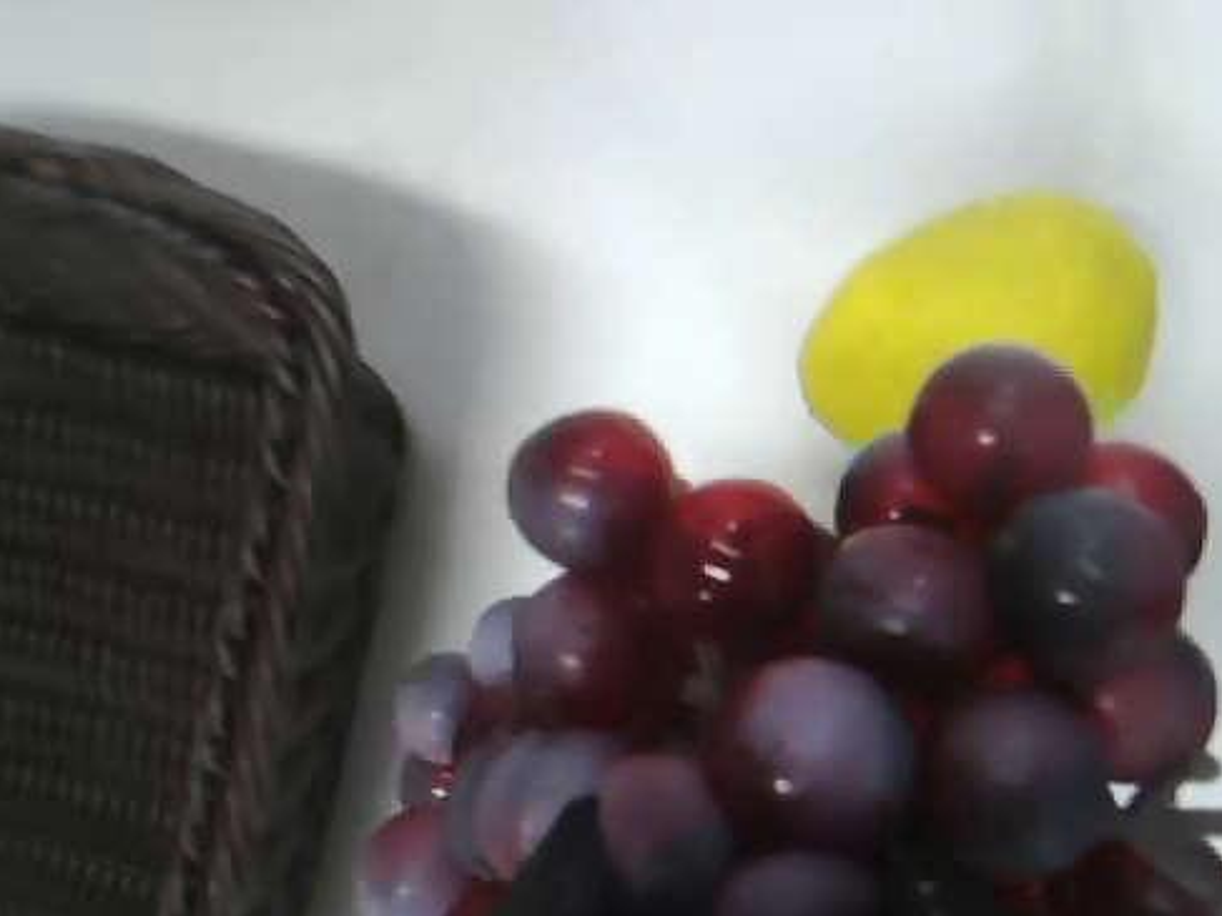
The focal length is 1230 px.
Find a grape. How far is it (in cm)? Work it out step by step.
Location: (814, 729)
Edge pixels: (734, 702), (896, 816)
Size in pixels = sqrt((896 - 734)^2 + (816 - 702)^2) = 198 px
True size ≈ 1.7 cm
Depth = focal length * true size / size in pixels = 1230 * 1.7 / 198 = 10.6 cm
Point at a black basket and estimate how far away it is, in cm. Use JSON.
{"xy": [86, 653], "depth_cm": 38.5}
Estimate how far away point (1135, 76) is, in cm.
33.0
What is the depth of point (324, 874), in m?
0.381
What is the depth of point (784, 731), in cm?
10.2
